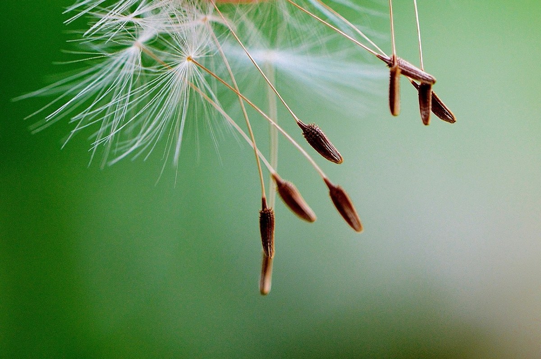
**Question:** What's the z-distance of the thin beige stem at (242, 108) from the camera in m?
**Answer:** 0.039

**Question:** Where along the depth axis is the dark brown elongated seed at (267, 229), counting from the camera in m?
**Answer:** 0.041

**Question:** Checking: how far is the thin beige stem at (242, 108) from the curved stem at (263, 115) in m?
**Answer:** 0.002

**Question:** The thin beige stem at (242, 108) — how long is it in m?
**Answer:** 0.012

